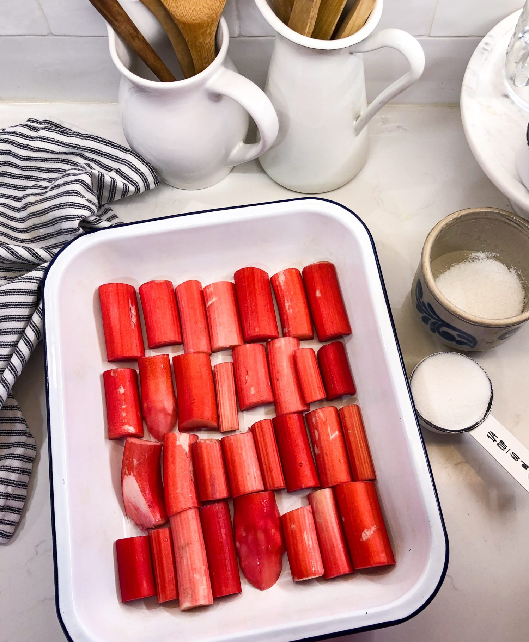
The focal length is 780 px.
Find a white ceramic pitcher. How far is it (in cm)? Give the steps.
Position in the image: (189, 111)
Opposite edges: (107, 29), (245, 161)
Span in the image = √((245 - 107)² + (161 - 29)²) = 191 px
Actual span ≈ 16.4 cm
Distance from the camera = focal length · actual span / span in the image = 780 · 16.4 / 191 = 67.0 cm
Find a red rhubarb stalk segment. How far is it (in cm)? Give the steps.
Position in the image: (190, 560)
Opposite edges: (185, 511), (196, 606)
Span in the image = √((196 - 185)² + (606 - 511)²) = 96 px
Actual span ≈ 7.6 cm
Distance from the camera = focal length · actual span / span in the image = 780 · 7.6 / 96 = 61.8 cm
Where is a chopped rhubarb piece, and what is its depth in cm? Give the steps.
Position in the image: (259, 538)
Opposite edges: (254, 493), (264, 589)
Span in the image = √((264 - 254)² + (589 - 493)²) = 97 px
Actual span ≈ 7.8 cm
Distance from the camera = focal length · actual span / span in the image = 780 · 7.8 / 97 = 62.7 cm
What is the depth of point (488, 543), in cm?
65.2
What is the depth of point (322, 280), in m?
0.693
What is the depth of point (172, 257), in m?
0.709
